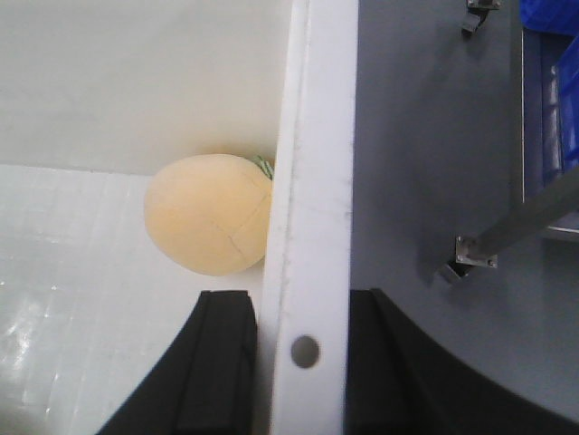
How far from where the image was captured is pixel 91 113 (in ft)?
0.917

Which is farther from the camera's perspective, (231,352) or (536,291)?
(536,291)

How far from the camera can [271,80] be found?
0.792ft

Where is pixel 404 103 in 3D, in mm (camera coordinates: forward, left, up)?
(1356, -350, 299)

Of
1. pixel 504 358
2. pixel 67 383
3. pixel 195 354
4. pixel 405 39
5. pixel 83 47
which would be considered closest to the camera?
pixel 195 354

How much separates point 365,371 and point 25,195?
34.4cm

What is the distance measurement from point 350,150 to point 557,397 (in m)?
1.091

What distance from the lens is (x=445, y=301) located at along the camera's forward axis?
1116 millimetres

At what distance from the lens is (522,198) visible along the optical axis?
85.2 centimetres

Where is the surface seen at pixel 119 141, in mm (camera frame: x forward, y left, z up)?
(307, 115, 42)

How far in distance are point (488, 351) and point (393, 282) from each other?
0.258m

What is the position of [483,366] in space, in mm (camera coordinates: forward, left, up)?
(1009, -435, -366)

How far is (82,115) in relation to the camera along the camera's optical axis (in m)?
0.282

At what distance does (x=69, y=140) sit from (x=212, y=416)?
0.286 m

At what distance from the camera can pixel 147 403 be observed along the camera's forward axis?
0.245 feet

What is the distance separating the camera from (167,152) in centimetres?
31.5

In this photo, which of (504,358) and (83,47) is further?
(504,358)

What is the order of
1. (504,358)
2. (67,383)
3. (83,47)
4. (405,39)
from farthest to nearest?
(405,39) > (504,358) > (67,383) > (83,47)

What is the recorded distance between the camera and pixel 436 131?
4.308 feet

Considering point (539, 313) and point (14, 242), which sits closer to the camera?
point (14, 242)

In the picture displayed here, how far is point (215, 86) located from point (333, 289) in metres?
0.182

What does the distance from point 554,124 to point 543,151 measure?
0.063 m

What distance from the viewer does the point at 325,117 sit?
4.65 inches
